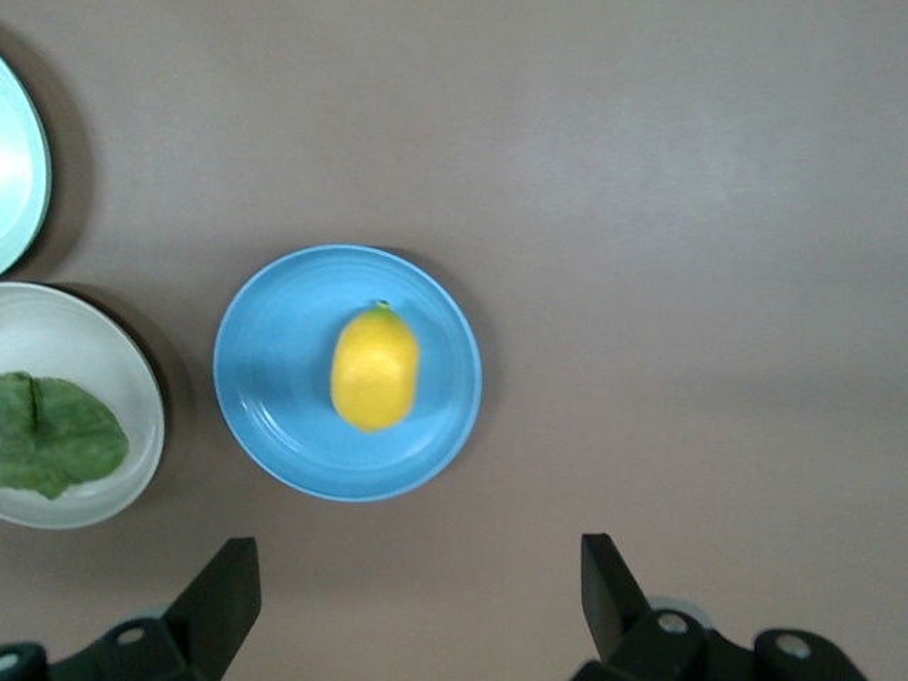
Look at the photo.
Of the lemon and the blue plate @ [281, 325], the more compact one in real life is the lemon.
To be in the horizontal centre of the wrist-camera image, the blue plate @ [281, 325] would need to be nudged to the right.
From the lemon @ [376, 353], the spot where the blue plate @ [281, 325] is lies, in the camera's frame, 8 cm left, 2 cm up and 5 cm forward.
